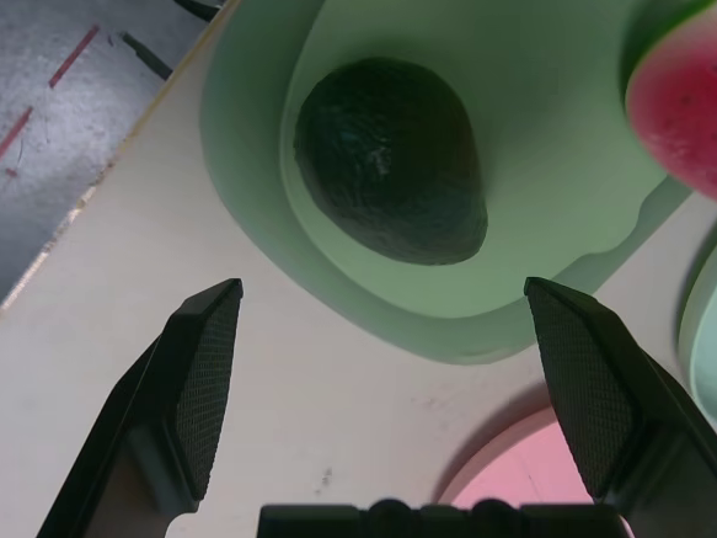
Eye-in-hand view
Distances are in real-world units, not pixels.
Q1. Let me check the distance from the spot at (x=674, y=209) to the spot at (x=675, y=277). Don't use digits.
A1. four centimetres

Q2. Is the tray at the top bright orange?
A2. No, the tray at the top is light green.

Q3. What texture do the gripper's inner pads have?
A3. A fine grid-like texture

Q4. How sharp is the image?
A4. Slightly soft and grainy

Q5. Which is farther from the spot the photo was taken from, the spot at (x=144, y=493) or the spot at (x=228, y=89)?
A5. the spot at (x=228, y=89)

